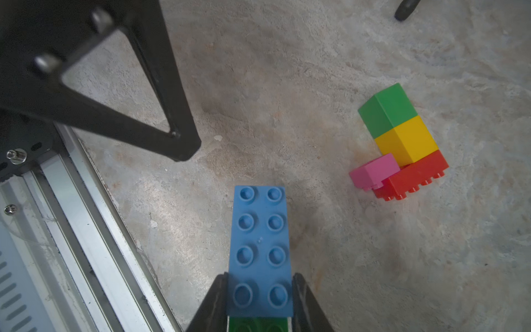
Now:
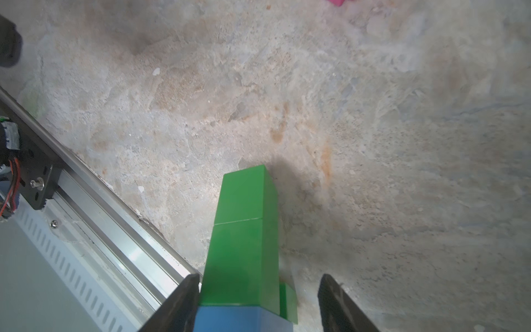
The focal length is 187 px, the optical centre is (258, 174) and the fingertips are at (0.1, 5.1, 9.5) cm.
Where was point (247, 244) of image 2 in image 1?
out of view
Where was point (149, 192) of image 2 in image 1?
[161, 231]
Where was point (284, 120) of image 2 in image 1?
[301, 236]
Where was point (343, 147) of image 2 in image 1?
[331, 274]
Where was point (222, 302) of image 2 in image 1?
out of view
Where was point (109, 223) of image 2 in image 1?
[94, 239]
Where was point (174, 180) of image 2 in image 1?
[193, 234]
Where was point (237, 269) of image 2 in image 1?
out of view
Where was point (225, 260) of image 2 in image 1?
out of view
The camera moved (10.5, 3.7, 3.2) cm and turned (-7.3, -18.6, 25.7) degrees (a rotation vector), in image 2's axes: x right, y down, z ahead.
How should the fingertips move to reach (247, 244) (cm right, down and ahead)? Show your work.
Match in image 1: out of view, so can't triangulate
Depth ≈ 9.9 cm
Right of the camera ≈ -0.6 cm
Down from the camera ≈ 3.5 cm
From the fingertips = (right, down, depth) - fingertips = (-0.6, 3.5, 9.9) - (0.1, 5.1, 9.5) = (-0.7, -1.6, 0.4) cm
Between the fingers? maybe
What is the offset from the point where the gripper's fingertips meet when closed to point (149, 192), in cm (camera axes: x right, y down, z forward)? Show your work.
Match in image 1: (161, 231)
Lens distortion: small
Without the rotation = (161, 231) rotated by (7.3, 18.6, -25.7) degrees = (254, 222)
Shift in x = 254 - 149 = 105 px
Pixels from centre = 254 - 258 = -4 px
Depth = (focal length · move right - pixels from centre · move ahead) / shift = (187 · 10.5 - (-4) · 3.2) / 105 = (1963.5 - (-12.8)) / 105 = 1976.3 / 105 = 18.8 cm
Right of the camera ≈ -11.0 cm
Down from the camera ≈ 1.6 cm
From the fingertips = (right, down, depth) - fingertips = (-11.0, 1.6, 18.8) - (0.1, 5.1, 9.5) = (-11.1, -3.5, 9.3) cm
Between the fingers? no
